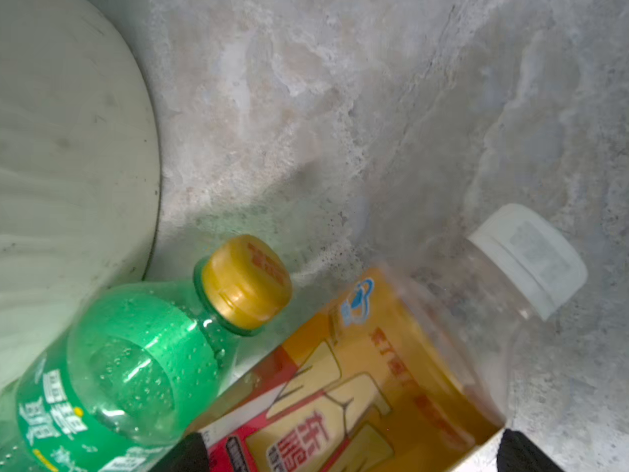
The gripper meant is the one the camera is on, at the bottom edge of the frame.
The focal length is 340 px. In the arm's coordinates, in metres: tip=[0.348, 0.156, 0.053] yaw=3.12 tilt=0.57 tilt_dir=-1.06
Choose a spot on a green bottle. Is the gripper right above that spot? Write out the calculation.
Green bottle: at (106, 378)
Where the gripper would land: (346, 450)
Offset right in the image ≈ -0.076 m
Offset up in the image ≈ 0.015 m
Image right, in the arm's axes = (cos(yaw), sin(yaw)) = (cos(3.12), sin(3.12)) = (-1.000, 0.022)
Image up, in the arm's axes = (-sin(yaw), cos(yaw)) = (-0.022, -1.000)
Move = offset right × image right + offset up × image up = -0.076 × (-1.000, 0.022) + 0.015 × (-0.022, -1.000) = (0.076, -0.017) m
Target = tip + move = (0.348, 0.156) + (0.076, -0.017) = (0.424, 0.139) m
Length of the move = √(0.076² + (-0.017)²) = 0.078 m
Lined up (within 0.02 m)? 0.078 ≥ 0.02, so no
